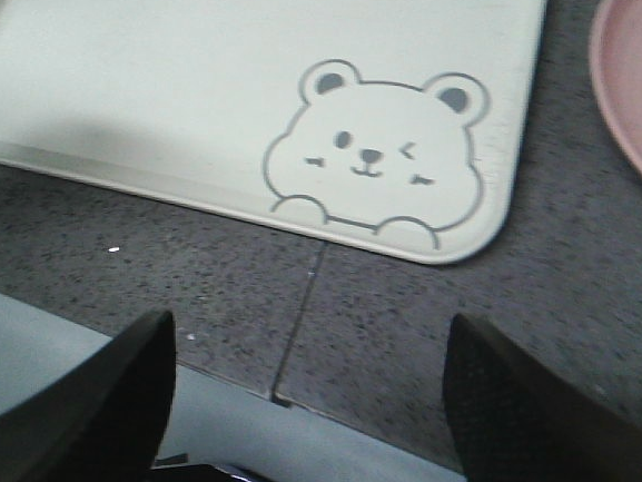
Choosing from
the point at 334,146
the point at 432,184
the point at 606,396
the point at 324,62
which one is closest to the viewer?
the point at 606,396

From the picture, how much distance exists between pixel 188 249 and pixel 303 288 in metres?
0.068

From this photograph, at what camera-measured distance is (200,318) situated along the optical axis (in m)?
0.278

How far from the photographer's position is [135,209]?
31.0cm

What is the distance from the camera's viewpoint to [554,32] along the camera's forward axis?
0.973ft

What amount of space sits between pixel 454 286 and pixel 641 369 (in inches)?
3.11

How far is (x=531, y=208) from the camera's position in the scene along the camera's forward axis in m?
0.262

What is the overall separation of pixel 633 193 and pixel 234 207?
19.2cm

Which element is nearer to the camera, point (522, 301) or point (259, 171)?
point (522, 301)

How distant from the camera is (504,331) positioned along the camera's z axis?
0.804 ft

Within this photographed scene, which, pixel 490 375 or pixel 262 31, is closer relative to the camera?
pixel 490 375

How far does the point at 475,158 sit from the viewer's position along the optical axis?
273 mm

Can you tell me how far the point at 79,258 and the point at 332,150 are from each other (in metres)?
0.151

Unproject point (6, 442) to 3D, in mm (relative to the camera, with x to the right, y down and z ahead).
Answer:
(-39, 25, 70)

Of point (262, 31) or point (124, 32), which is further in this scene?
point (124, 32)

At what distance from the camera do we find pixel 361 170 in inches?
11.22

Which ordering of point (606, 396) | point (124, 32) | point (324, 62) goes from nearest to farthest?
point (606, 396), point (324, 62), point (124, 32)

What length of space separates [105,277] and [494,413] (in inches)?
9.81

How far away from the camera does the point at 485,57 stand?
29.5cm

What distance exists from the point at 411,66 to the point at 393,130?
0.140 feet

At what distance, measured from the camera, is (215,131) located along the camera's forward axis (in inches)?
12.37

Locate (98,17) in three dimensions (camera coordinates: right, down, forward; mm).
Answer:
(-151, -152, 371)

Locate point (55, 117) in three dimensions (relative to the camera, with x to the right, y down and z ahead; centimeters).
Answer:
(-16.5, -7.7, 34.2)
